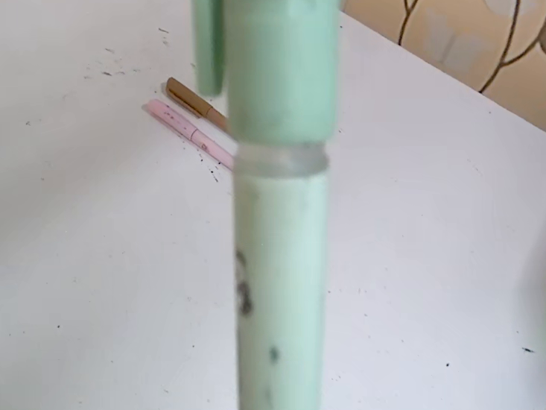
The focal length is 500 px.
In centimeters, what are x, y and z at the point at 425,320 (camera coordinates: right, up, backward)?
(12.3, -8.5, -41.0)

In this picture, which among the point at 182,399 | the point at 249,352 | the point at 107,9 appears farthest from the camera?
the point at 107,9

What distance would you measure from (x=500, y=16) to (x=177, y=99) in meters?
0.42

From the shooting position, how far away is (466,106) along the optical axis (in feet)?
1.93

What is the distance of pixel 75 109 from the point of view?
1.564 feet

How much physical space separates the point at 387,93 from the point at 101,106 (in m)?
0.32

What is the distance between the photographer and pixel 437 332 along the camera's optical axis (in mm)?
406

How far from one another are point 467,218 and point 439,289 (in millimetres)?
90

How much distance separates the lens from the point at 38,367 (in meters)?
0.34

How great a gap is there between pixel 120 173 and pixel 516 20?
508 millimetres

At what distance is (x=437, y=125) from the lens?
55.9 centimetres

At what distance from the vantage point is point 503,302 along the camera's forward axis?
43.4cm

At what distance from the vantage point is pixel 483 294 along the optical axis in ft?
1.43

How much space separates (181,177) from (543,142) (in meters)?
0.42

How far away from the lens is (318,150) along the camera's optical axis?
2.21 inches

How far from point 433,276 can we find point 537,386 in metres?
0.11

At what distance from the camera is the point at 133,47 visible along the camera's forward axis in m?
0.55

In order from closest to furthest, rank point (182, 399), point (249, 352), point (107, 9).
point (249, 352) < point (182, 399) < point (107, 9)

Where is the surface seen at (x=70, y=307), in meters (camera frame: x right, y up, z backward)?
(-0.145, -0.066, -0.365)

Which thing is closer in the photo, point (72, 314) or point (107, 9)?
point (72, 314)

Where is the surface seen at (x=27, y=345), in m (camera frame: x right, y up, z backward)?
(-0.164, -0.086, -0.345)

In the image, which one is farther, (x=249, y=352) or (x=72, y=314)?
(x=72, y=314)
